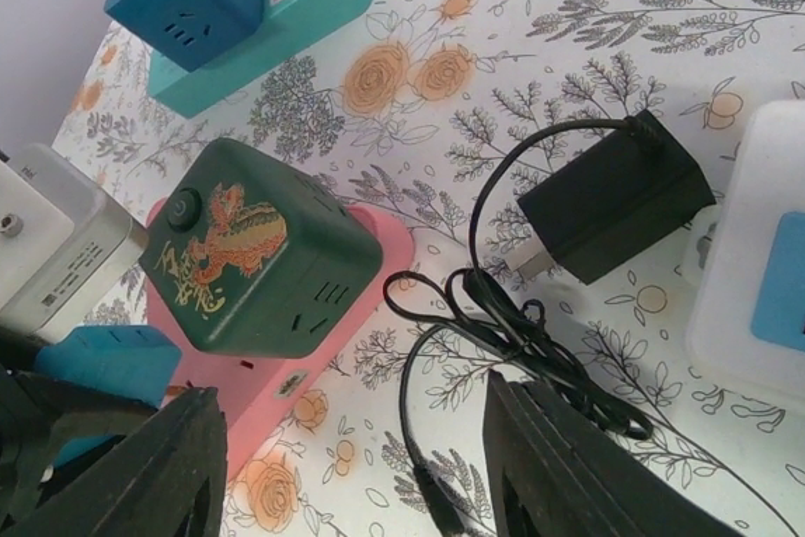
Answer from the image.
Input: Which sideways move, left or right, lines the gripper up with the plug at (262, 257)?
Output: left
Input: Does forward motion of 20 centimeters put the gripper's fingertips on the near side of the point level with the plug?
Output: No.
Input: Does the gripper have to shift right to be in line with the teal power strip, which stays put?
Output: No.
Input: To reach the plug, which vertical direction in the picture must the teal power strip travel?
Output: down
